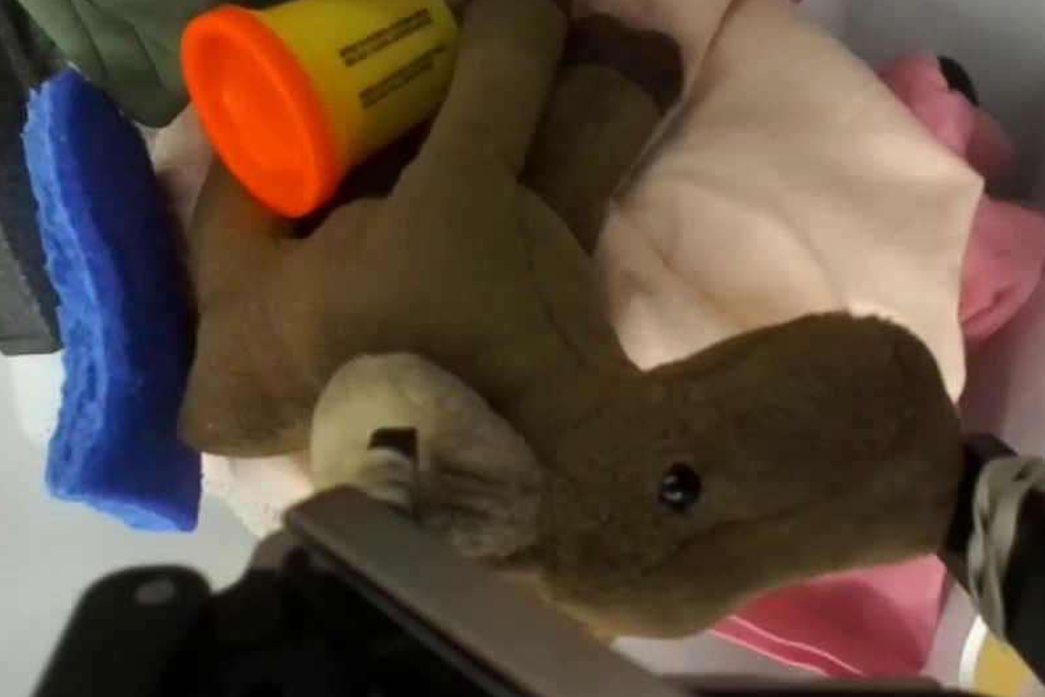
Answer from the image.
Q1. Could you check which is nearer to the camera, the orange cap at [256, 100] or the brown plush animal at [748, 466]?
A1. The brown plush animal.

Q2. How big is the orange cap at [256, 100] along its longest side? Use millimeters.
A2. Roughly 46 millimeters.

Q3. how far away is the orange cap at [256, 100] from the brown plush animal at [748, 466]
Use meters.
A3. Roughly 0.131 meters.

